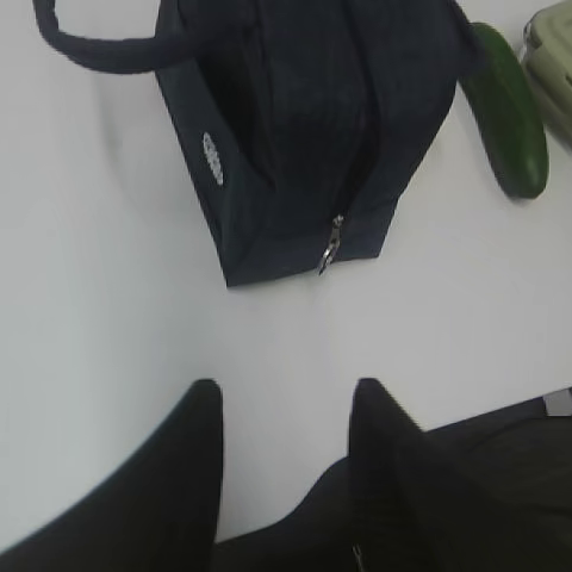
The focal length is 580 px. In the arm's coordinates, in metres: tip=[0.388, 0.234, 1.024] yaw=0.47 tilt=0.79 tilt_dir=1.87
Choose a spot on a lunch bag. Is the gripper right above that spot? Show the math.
Lunch bag: pixel (299, 119)
Where the gripper would land: (205, 496)
Error right in the picture ~ 0.024 m
Error up in the picture ~ 0.155 m
Picture right, in the arm's axes = (cos(yaw), sin(yaw)) = (cos(0.47), sin(0.47)) = (0.892, 0.453)
Picture up, in the arm's axes = (-sin(yaw), cos(yaw)) = (-0.453, 0.892)
Move = error right * picture right + error up * picture up = 0.024 * (0.892, 0.453) + 0.155 * (-0.453, 0.892) = (-0.049, 0.149) m
New position = tip + move = (0.388, 0.234) + (-0.049, 0.149) = (0.339, 0.383) m
Length of the move = sqrt((-0.049)**2 + 0.149**2) = 0.157 m
Lined up (within 0.02 m)? 0.157 >= 0.02, so no
